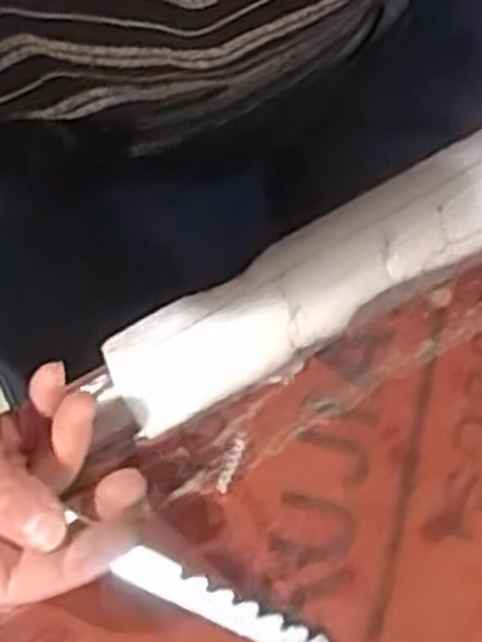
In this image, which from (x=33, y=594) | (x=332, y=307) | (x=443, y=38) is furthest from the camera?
(x=443, y=38)

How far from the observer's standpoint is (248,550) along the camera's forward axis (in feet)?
1.247

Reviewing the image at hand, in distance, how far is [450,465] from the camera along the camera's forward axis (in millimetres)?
384

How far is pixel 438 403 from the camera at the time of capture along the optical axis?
1.273ft

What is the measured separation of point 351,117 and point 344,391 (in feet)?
0.693

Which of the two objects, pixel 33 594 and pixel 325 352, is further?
pixel 325 352

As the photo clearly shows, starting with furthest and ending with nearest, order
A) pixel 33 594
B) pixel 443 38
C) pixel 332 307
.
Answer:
pixel 443 38, pixel 332 307, pixel 33 594

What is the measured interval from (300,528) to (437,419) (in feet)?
0.227

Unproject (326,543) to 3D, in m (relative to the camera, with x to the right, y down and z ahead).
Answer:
(0.034, 0.086, 0.381)

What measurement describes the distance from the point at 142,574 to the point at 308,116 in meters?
0.290

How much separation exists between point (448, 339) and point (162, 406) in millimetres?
120

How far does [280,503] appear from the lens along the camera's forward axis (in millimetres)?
383

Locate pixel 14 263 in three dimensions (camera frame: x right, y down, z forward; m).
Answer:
(-0.118, -0.030, 0.506)

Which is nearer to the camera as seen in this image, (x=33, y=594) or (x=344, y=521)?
(x=33, y=594)

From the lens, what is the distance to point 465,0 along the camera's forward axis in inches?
20.54

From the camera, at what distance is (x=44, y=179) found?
48.1cm

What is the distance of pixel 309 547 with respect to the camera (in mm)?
381

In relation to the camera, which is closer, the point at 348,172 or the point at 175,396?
the point at 175,396

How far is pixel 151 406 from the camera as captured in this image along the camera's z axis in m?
0.381

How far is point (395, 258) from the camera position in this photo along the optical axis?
1.253 feet

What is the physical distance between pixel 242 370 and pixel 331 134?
0.692 ft

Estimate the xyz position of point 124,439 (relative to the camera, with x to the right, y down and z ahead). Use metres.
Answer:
(-0.046, 0.046, 0.384)

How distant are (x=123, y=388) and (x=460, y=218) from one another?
6.01 inches
